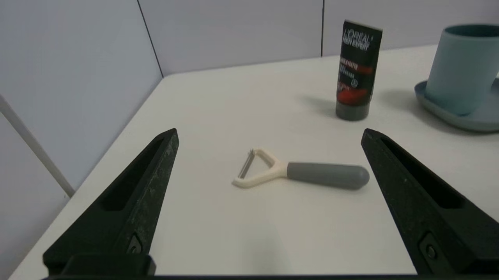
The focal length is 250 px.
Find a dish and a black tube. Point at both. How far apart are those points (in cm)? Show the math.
Dish: at (483, 112), depth ≈ 33.6 cm
Black tube: at (358, 70), depth ≈ 31.8 cm
Offset across the image ≈ 18.5 cm
Depth offset = 33.6 - 31.8 = 1.8 cm
Distance = sqrt(offset across the image^2 + depth offset^2) = sqrt(18.5^2 + 1.8^2) = 18.6 cm
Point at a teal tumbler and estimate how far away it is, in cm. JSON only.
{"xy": [461, 70], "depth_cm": 30.6}
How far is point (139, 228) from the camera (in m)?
0.078
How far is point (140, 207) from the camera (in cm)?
7.9
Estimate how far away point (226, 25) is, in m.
0.574
